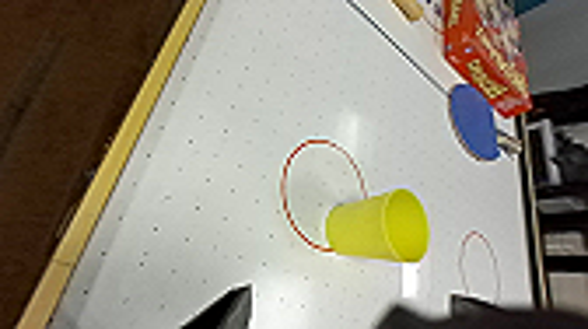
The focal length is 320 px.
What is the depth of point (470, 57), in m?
0.61
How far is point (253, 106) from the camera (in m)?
0.33
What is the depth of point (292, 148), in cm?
34.5
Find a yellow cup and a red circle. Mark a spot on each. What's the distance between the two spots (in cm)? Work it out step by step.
Yellow cup: at (376, 225), depth ~ 28.7 cm
Red circle: at (313, 141), depth ~ 36.4 cm
Offset in the image plane ~ 9.7 cm
Depth offset = 36.4 - 28.7 = 7.7 cm
Straight-line distance = sqrt(offset in the image plane**2 + depth offset**2) = sqrt(9.7**2 + 7.7**2) = 12.4 cm
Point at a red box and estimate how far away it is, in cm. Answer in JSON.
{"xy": [481, 54], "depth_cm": 60.3}
